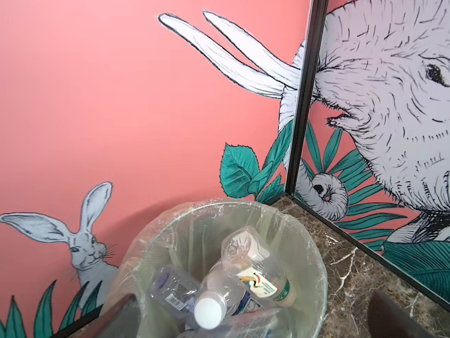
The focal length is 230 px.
Prompt: Please report the distance between the lens and the white cap. [mm]
Response: 304mm

Prompt: Teleop here, how wide is the white cap so I can set the jaws, in mm?
Response: 40mm

